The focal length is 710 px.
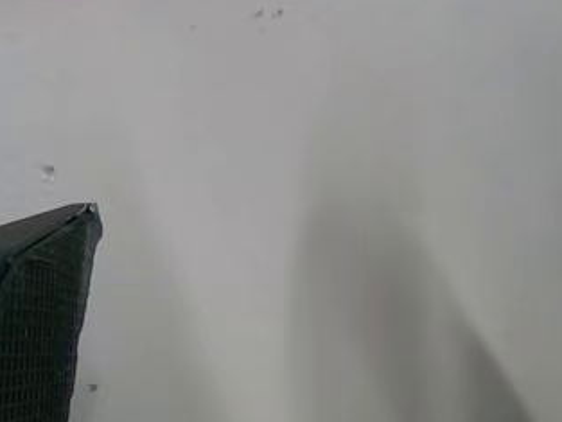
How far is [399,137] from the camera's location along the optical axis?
6.77 inches

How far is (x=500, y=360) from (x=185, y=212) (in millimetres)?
77

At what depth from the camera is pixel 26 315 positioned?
0.076 metres

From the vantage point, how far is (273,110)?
0.187 m

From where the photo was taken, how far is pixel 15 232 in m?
0.084

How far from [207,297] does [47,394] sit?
2.76 inches

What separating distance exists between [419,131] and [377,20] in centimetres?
5.0

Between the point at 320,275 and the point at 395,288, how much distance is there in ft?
0.052

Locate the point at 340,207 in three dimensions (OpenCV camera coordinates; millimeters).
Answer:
(13, -1, 160)

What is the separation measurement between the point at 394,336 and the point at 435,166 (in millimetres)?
46

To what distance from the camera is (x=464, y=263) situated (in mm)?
144

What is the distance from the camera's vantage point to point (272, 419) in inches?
5.07

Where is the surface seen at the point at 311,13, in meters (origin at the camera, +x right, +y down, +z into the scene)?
(0.009, -0.060, 0.213)

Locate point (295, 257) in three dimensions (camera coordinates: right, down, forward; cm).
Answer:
(0.3, 1.0, 15.3)

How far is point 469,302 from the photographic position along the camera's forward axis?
0.137 meters

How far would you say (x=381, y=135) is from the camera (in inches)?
6.83

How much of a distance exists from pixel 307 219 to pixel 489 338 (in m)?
0.048

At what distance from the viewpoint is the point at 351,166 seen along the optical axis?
0.552 feet

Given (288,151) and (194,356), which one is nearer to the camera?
(194,356)

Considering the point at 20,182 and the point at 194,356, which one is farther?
the point at 20,182
